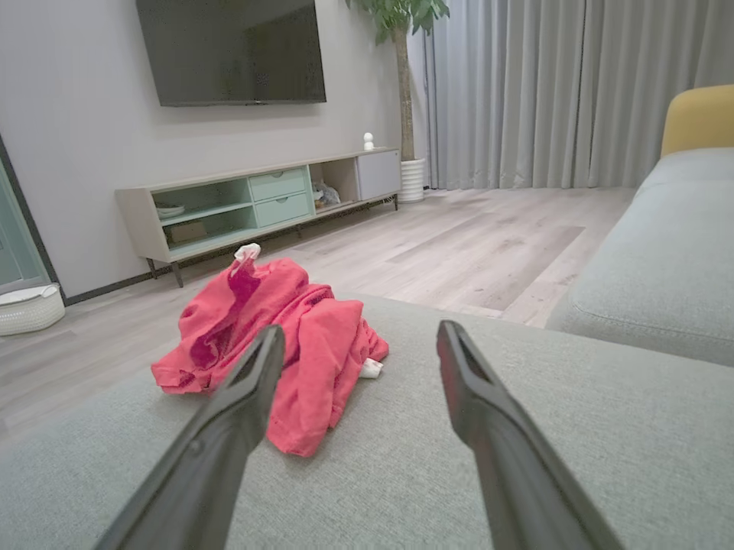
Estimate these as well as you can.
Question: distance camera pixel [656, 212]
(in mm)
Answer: about 877 mm

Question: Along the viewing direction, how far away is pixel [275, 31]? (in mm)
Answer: about 2408 mm

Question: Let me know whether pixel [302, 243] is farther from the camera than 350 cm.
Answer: no

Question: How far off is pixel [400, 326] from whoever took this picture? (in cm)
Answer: about 45 cm

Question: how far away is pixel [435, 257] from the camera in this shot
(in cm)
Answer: about 191 cm

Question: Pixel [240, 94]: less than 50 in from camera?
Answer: no

